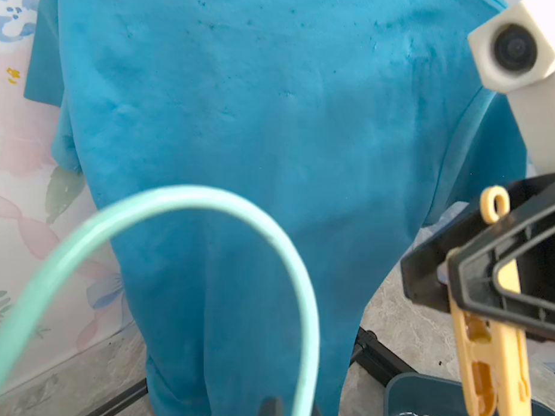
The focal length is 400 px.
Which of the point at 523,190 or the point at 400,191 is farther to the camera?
the point at 400,191

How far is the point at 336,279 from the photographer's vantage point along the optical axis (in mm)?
354

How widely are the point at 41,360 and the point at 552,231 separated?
67.7cm

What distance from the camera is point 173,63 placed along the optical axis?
1.229ft

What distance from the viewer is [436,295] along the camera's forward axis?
5.85 inches

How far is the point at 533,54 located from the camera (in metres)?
0.162

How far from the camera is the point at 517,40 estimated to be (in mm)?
165

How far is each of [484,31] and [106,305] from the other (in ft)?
2.127

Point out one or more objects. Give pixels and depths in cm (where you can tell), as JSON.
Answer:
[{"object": "blue t-shirt", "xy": [270, 81], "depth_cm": 34.2}, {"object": "thin mint hanger", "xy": [151, 203]}]

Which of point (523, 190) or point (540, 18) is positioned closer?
point (540, 18)

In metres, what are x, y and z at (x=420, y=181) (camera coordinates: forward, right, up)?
(0.344, 0.124, 0.022)

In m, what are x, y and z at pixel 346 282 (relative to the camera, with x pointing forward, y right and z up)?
(0.354, 0.061, -0.061)

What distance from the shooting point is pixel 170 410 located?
1.839ft

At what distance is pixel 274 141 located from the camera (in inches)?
14.04

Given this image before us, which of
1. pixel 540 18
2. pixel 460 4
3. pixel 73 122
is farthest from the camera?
pixel 73 122

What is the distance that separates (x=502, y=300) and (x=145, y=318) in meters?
0.447

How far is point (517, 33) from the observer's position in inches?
6.46

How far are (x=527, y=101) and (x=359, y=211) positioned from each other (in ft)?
0.583
